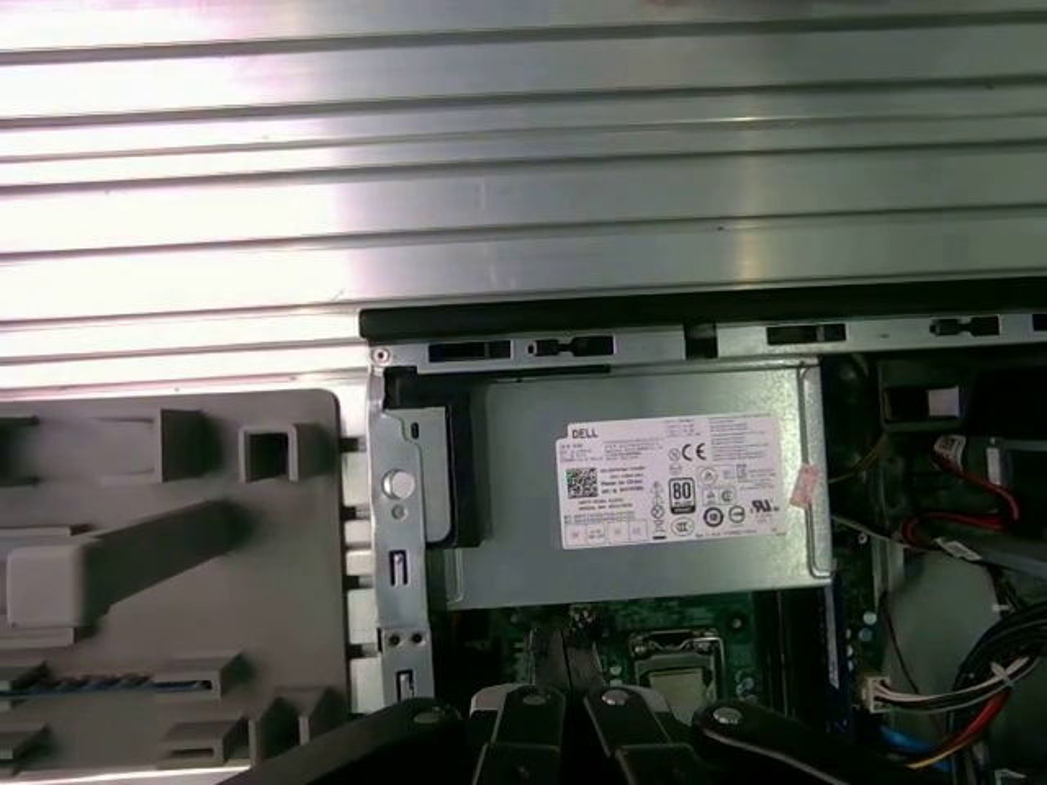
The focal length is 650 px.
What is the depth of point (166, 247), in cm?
37.8
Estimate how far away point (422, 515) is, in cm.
20.6
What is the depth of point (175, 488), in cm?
36.7
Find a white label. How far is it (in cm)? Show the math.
Position in the image: (663, 478)
Endpoints: (558, 486), (780, 473)
Apparent span = sqrt((780 - 558)^2 + (486 - 473)^2) = 222 px
True span: about 7.6 cm
Distance = focal length * true span / apparent span = 650 * 7.6 / 222 = 22.3 cm
